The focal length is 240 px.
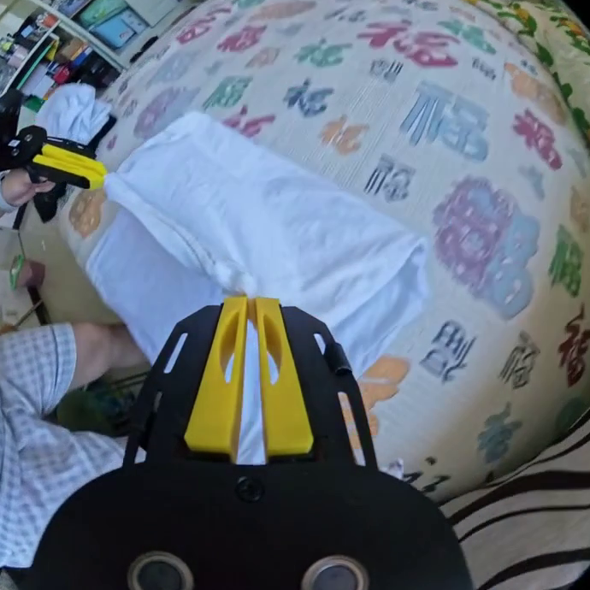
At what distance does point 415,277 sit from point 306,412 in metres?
0.26

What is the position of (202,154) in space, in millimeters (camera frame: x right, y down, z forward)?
(-142, -230, 332)

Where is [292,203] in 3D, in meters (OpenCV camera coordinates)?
(-0.002, -0.123, 0.312)

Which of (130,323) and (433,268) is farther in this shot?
(130,323)

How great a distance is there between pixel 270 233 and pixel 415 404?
0.938 feet

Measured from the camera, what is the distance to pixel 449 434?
0.842 feet

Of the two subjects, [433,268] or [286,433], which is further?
[433,268]

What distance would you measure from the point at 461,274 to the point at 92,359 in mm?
616

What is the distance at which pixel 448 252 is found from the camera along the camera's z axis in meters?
0.27

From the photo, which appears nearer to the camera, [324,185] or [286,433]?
[286,433]

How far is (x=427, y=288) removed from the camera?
0.28 meters

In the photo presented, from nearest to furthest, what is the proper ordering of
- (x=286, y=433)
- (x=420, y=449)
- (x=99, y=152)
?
(x=286, y=433), (x=420, y=449), (x=99, y=152)

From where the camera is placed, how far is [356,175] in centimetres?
30.5

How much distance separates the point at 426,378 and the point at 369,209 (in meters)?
0.22

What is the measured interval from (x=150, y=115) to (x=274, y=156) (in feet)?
1.25

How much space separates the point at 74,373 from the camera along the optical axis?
0.30 m

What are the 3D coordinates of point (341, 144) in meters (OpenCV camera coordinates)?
(0.074, -0.217, 0.311)

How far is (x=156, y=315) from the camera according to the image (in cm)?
35.3

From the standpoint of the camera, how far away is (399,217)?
0.29 metres

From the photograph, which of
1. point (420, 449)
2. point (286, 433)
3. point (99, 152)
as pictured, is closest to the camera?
point (286, 433)

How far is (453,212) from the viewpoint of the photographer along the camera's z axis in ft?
0.90

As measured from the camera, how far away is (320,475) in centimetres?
4.7

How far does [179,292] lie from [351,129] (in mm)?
362
